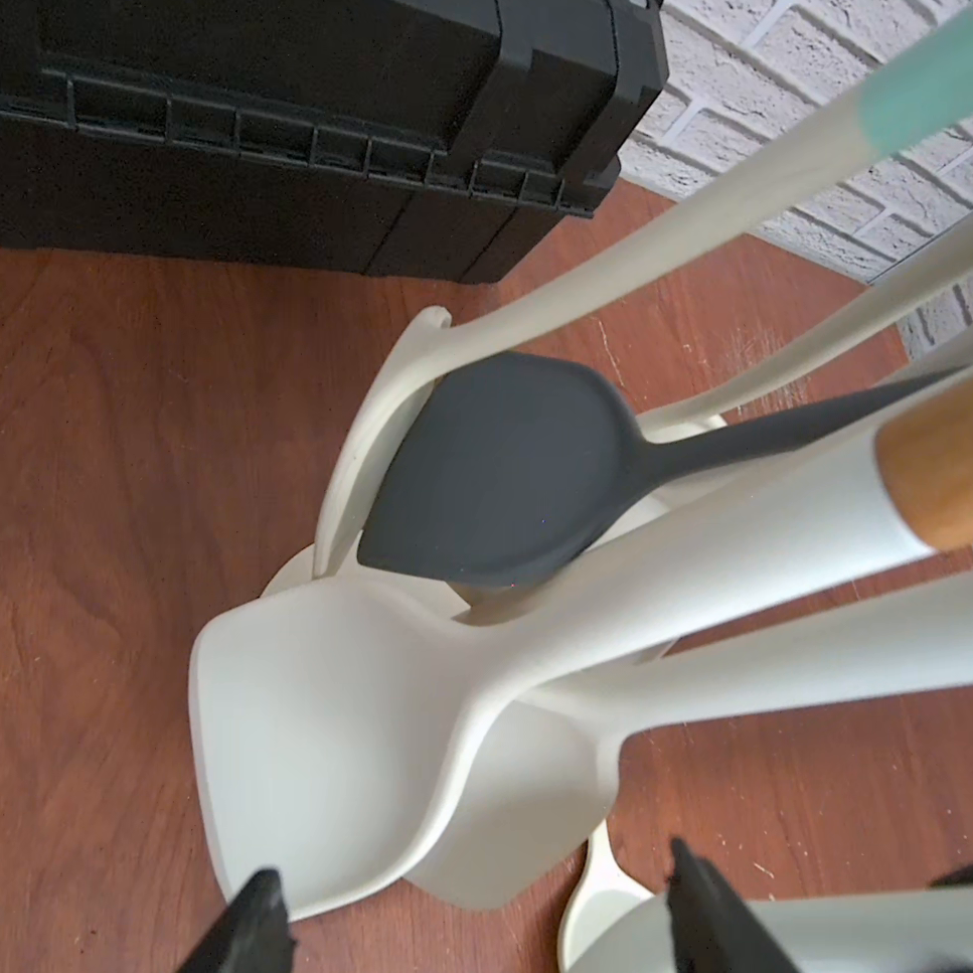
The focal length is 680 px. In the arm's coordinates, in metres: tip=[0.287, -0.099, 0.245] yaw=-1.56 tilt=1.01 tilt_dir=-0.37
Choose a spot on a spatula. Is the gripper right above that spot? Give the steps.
Spatula: pixel (929, 479)
Spot straight below the gripper: (198, 854)
Gap right in the image: about 0.030 m
Gap up in the image: about 0.044 m
Image right, in the arm's axes = (cos(yaw), sin(yaw)) = (cos(-1.56), sin(-1.56)) = (0.011, -1.000)
Image up, in the arm's axes = (-sin(yaw), cos(yaw)) = (1.000, 0.011)
Move = gap right * image right + gap up * image up = 0.030 * (0.011, -1.000) + 0.044 * (1.000, 0.011) = (0.044, -0.030) m
Target = tip + move = (0.287, -0.099) + (0.044, -0.030) = (0.331, -0.129) m
Length of the move = sqrt(0.044^2 + (-0.030)^2) = 0.053 m
Lined up (within 0.02 m)? 0.053 >= 0.02, so no
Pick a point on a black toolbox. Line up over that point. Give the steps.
Black toolbox: pixel (224, 68)
Spot straight below the gripper: (198, 854)
Gap right in the image: about -0.054 m (measured parallel to the ground, though from here the point appears right of the landing spot)
Gap up in the image: about 0.253 m
Image right, in the arm's axes = (cos(yaw), sin(yaw)) = (cos(-1.56), sin(-1.56)) = (0.011, -1.000)
Image up, in the arm's axes = (-sin(yaw), cos(yaw)) = (1.000, 0.011)
Move = gap right * image right + gap up * image up = -0.054 * (0.011, -1.000) + 0.253 * (1.000, 0.011) = (0.252, 0.057) m
Target = tip + move = (0.287, -0.099) + (0.252, 0.057) = (0.539, -0.042) m
Length of the move = sqrt(0.252^2 + 0.057^2) = 0.258 m
Lined up to begin with (within 0.02 m)? 0.258 >= 0.02, so no
